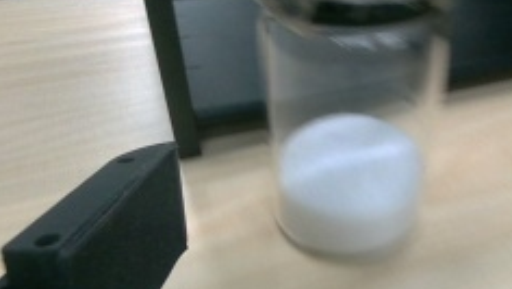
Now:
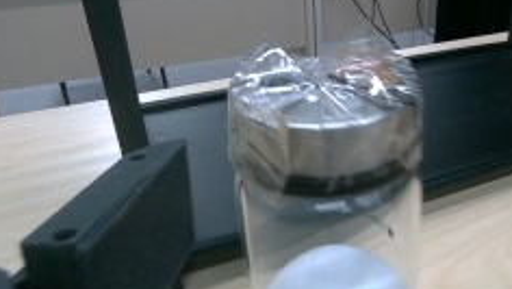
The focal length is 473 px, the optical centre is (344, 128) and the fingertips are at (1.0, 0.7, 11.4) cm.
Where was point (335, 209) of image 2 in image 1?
[361, 45]
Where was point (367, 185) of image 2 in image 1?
[396, 18]
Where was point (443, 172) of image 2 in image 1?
[465, 64]
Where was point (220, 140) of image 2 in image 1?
[243, 26]
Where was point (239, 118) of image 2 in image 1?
out of view
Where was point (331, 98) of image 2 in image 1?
out of view
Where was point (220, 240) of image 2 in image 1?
[241, 106]
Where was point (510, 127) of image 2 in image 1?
out of view
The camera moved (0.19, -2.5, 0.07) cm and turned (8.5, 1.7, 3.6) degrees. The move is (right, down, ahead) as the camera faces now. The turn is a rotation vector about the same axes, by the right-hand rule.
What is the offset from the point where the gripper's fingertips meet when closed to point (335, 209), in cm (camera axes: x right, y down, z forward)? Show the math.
Same point in image 1: (361, 45)
Lens distortion: small
Corrected for the turn = (361, 45) rotated by (-8.5, -1.7, -3.6) degrees = (344, 116)
Shift in y = 116 − 209 = -93 px
Pixels from centre = 116 − 128 = -12 px
Depth = (focal length × move down − pixels from centre × move ahead) / shift = (473 × (-2.5) − (-12) × 0.07) / (-93) = (-1182.5 − (-0.84)) / (-93) = -1181.66 / (-93) = 12.7 cm
Right of the camera = (x − centre x) × depth / focal length = (335 − 344) × 12.7 / 473 = -0.2 cm
Down from the camera = (y − centre y) × depth / focal length = (209 − 128) × 12.7 / 473 = 2.2 cm
From the fingertips = (right, down, depth) − fingertips = (-0.2, 2.2, 12.7) − (1.0, 0.7, 11.4) = (-1.2, 1.5, 1.3) cm
Is that point where the fingertips would close? maybe
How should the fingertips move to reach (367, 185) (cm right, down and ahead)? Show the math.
Same point in image 1: (396, 18)
Lens distortion: small
Corrected for the turn = (396, 18) rotated by (-8.5, -1.7, -3.6) degrees = (376, 88)
Shift in y = 88 − 185 = -97 px
Pixels from centre = 88 − 128 = -40 px
Depth = (focal length × move down − pixels from centre × move ahead) / shift = (473 × (-2.5) − (-40) × 0.07) / (-97) = (-1182.5 − (-2.8)) / (-97) = -1179.7 / (-97) = 12.2 cm
Right of the camera = (x − centre x) × depth / focal length = (367 − 344) × 12.2 / 473 = 0.6 cm
Down from the camera = (y − centre y) × depth / focal length = (185 − 128) × 12.2 / 473 = 1.5 cm
From the fingertips = (right, down, depth) − fingertips = (0.6, 1.5, 12.2) − (1.0, 0.7, 11.4) = (-0.4, 0.8, 0.8) cm
Is that point where the fingertips would close? maybe
